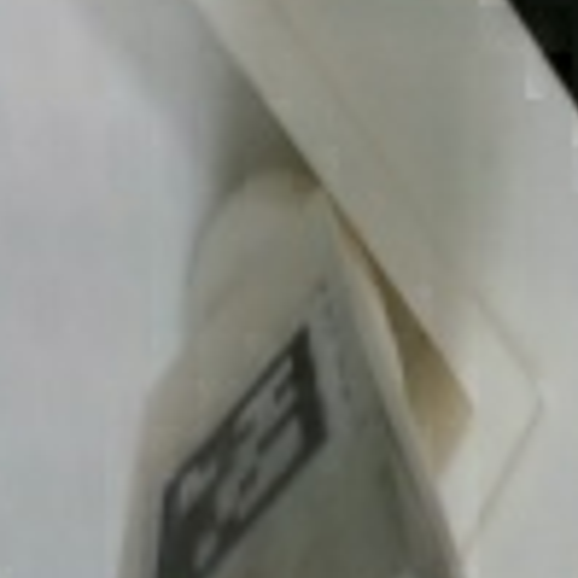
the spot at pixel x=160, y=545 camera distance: 4.0in
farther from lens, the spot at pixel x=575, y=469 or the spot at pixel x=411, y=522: the spot at pixel x=575, y=469
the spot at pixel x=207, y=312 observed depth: 5.6in
